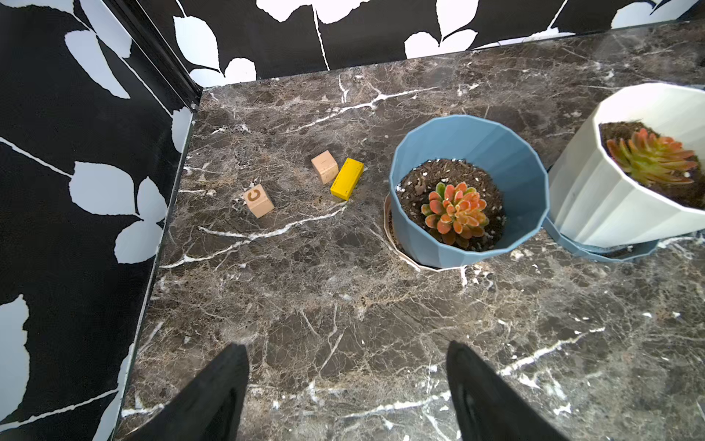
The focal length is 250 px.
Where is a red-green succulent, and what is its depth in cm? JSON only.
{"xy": [456, 219], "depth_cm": 24.2}
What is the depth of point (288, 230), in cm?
36.0
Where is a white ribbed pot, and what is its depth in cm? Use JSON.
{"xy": [606, 212], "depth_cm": 24.0}
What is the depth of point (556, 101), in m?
0.402
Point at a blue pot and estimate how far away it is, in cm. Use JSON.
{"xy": [461, 136], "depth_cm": 26.9}
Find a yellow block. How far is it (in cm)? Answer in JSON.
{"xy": [351, 172], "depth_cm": 37.0}
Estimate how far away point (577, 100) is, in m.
0.399
